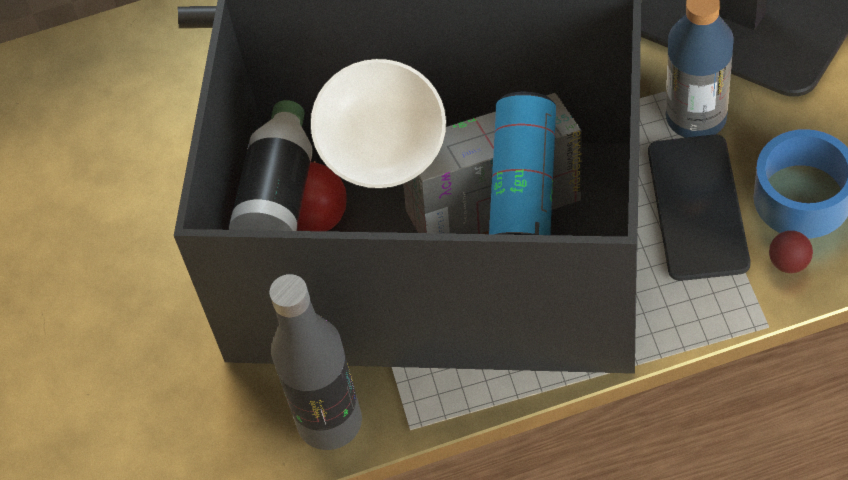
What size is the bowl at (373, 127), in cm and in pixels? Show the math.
Physical span ≈ 11.5 cm
Endpoints: (332, 169), (424, 77)
Span in the image = sqrt((424 - 332)^2 + (169 - 77)^2) = 130 px
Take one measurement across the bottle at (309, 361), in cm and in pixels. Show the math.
Physical span ≈ 5.8 cm
Endpoints: (277, 372), (343, 350)
Span in the image = sqrt((343 - 277)^2 + (372 - 350)^2) = 70 px
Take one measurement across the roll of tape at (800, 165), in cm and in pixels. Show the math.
Physical span ≈ 9.9 cm
Endpoints: (800, 130), (800, 232)
Span in the image = 232 - 130 = 102 px
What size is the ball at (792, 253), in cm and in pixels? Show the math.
Physical span ≈ 3.9 cm
Endpoints: (775, 236), (805, 266)
Span in the image = sqrt((805 - 775)^2 + (266 - 236)^2) = 42 px
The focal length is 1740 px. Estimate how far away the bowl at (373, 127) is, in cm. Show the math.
Distance = focal length * physical span / span in the image = 1740 * 11.5 / 130 = 153.9 cm
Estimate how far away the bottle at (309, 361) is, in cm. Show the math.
Distance = focal length * physical span / span in the image = 1740 * 5.8 / 70 = 144.2 cm
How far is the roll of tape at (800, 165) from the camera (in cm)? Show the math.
Distance = focal length * physical span / span in the image = 1740 * 9.9 / 102 = 168.9 cm
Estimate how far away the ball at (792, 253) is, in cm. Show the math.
Distance = focal length * physical span / span in the image = 1740 * 3.9 / 42 = 161.6 cm
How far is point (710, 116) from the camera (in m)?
1.68
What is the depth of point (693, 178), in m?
1.67
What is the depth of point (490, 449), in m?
2.49
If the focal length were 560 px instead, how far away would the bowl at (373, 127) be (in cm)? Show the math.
Distance = focal length * physical span / span in the image = 560 * 11.5 / 130 = 49.5 cm
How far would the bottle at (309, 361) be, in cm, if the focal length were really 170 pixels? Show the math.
Distance = focal length * physical span / span in the image = 170 * 5.8 / 70 = 14.1 cm
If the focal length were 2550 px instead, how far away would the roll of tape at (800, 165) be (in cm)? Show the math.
Distance = focal length * physical span / span in the image = 2550 * 9.9 / 102 = 247.5 cm
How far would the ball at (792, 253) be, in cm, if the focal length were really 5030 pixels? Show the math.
Distance = focal length * physical span / span in the image = 5030 * 3.9 / 42 = 467.1 cm
